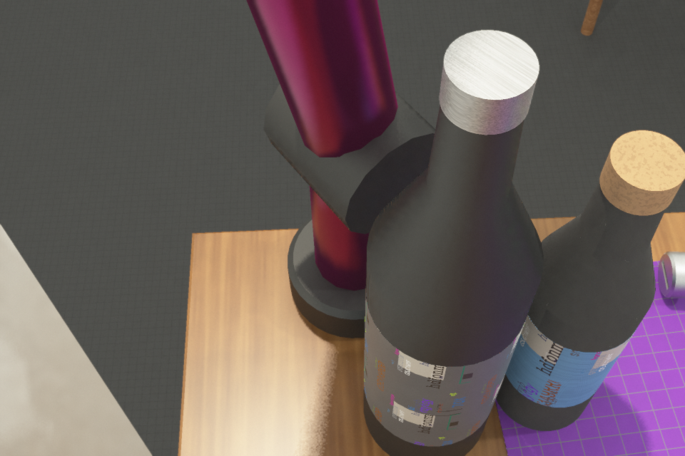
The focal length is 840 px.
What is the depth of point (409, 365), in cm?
38.2
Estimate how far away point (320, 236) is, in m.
0.487
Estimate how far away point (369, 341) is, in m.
0.409
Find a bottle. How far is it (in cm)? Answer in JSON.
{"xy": [454, 261], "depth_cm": 32.2}
